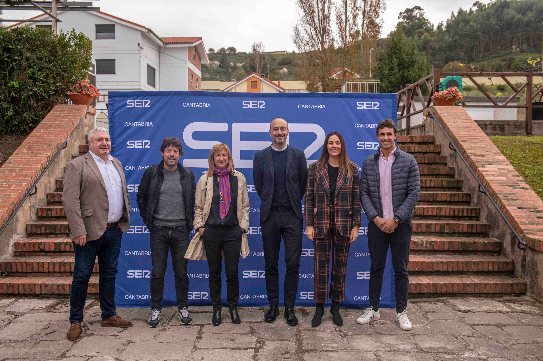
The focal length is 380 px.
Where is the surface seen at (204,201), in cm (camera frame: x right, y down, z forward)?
(-68, 21, 382)

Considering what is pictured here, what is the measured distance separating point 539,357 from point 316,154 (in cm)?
277

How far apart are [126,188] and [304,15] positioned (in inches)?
964

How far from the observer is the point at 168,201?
376cm

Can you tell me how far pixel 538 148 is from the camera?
7340 mm

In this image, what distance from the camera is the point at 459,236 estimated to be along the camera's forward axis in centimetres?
529

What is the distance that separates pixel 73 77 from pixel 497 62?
221 ft

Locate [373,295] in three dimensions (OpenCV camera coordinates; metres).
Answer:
(1.04, 1.17, 3.86)

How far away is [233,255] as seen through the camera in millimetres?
3783

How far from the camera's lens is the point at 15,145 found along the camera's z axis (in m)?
6.97

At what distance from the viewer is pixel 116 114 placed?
4418mm

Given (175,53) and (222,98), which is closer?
(222,98)

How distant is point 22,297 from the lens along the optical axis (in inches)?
174

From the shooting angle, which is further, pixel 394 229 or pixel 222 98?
pixel 222 98

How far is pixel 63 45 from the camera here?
7.47 metres

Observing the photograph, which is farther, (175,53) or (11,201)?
(175,53)

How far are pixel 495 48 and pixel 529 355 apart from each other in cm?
8828

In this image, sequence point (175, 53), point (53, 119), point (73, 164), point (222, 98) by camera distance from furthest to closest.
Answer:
point (175, 53), point (53, 119), point (222, 98), point (73, 164)

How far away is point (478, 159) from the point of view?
5.63m

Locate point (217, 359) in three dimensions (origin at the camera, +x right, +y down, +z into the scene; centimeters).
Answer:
(-43, 144, 304)

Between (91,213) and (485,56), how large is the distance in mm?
85816

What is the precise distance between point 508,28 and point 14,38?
93.1 meters

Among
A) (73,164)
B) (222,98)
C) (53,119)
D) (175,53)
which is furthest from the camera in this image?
(175,53)
